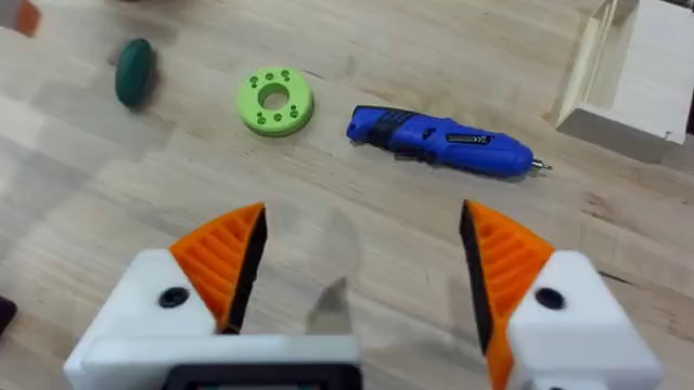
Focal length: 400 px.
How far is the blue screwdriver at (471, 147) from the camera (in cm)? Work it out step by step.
Actual span: about 21.8 cm
Edges: (350, 123), (541, 161)
Span in the image = sqrt((541 - 350)^2 + (161 - 123)^2) = 195 px
Distance from the camera = focal length * actual span / span in the image = 400 * 21.8 / 195 = 44.7 cm
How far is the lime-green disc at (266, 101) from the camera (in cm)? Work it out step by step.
Actual span: about 8.8 cm
Edges: (238, 101), (312, 101)
Span in the image = 312 - 238 = 74 px
Distance from the camera = focal length * actual span / span in the image = 400 * 8.8 / 74 = 47.6 cm
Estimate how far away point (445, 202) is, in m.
0.448
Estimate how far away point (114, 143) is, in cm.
47.6
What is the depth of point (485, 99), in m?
0.490
